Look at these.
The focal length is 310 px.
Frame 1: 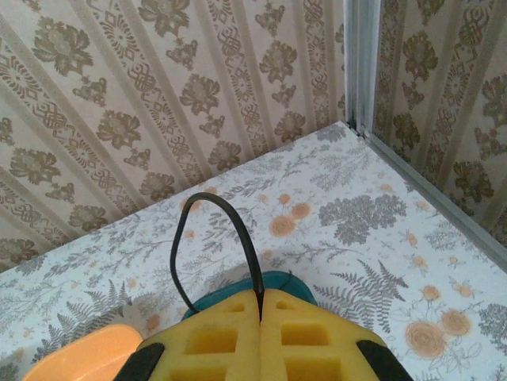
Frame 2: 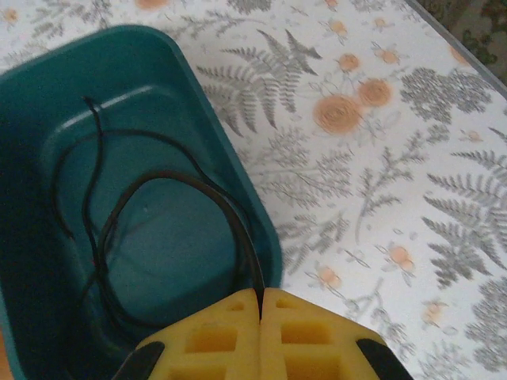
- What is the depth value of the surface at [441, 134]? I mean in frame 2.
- 26.2 cm
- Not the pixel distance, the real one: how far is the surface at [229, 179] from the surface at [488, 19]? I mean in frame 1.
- 42.6 cm
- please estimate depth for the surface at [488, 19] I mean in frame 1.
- 32.5 cm
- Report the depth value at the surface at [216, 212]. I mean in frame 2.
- 25.1 cm
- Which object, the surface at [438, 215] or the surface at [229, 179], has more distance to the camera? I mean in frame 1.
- the surface at [229, 179]
